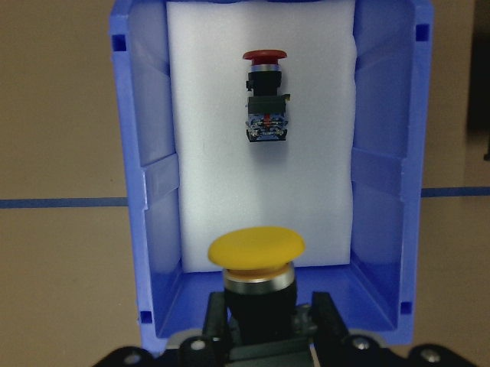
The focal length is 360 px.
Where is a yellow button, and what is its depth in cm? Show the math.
Location: (256, 251)
Opposite edges: (209, 248), (305, 248)
Size in the image = 305 - 209 = 96 px
True size ≈ 4.0 cm
Depth = focal length * true size / size in the image = 360 * 4.0 / 96 = 15.0 cm
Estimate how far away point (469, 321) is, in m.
0.437
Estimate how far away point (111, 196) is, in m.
0.407
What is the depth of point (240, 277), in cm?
13.7
